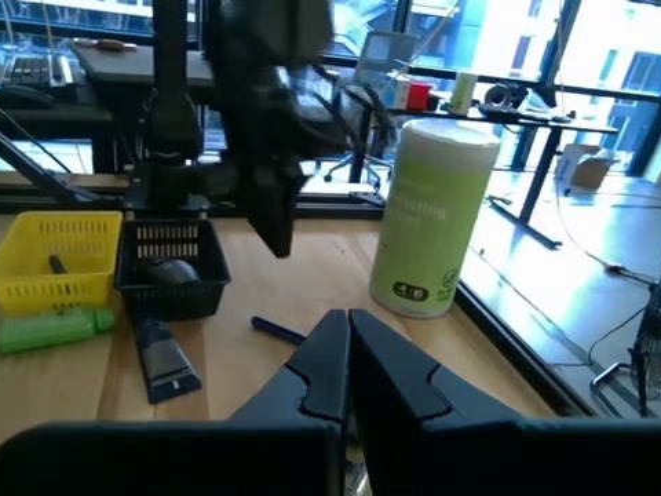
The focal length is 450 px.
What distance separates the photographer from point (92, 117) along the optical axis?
0.935 metres

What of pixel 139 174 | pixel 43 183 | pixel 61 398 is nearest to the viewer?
pixel 61 398

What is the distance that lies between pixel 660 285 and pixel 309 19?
1.784 meters

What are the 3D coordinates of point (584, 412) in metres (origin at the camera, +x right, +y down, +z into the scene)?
(0.231, 0.150, 0.414)

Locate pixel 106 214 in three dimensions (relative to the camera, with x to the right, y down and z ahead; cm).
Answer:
(-27.7, -4.2, 53.7)

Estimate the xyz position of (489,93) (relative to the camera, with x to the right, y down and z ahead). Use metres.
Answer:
(0.916, -0.897, 2.610)

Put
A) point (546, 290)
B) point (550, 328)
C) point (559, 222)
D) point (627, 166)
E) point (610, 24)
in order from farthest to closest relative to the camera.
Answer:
point (627, 166), point (610, 24), point (559, 222), point (546, 290), point (550, 328)

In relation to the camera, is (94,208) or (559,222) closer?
(94,208)

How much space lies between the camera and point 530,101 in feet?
9.394

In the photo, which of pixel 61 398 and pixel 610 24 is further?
pixel 610 24

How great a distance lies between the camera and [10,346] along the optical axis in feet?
1.234

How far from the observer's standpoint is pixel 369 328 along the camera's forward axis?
9.1 cm

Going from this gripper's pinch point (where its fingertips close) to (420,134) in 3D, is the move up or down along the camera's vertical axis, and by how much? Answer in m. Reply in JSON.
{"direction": "up", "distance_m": 0.135}

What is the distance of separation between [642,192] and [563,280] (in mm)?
2624

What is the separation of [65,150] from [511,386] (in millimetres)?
1019

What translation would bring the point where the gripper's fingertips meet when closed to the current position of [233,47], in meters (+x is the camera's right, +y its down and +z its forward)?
(-0.078, -0.168, 0.217)

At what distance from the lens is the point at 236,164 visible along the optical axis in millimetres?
352

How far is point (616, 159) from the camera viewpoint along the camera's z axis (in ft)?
13.068

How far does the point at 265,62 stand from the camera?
1.021 ft

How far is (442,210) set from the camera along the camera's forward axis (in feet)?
1.550

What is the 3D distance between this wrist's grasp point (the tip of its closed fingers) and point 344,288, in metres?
0.466

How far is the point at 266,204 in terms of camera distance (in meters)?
0.379

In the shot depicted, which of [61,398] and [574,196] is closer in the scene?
[61,398]

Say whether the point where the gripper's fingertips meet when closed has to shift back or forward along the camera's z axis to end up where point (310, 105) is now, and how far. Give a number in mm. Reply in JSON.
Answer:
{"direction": "forward", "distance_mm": 246}

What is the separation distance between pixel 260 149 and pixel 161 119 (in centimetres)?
31.3

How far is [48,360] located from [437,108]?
235.3 centimetres

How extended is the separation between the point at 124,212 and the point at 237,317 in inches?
11.94
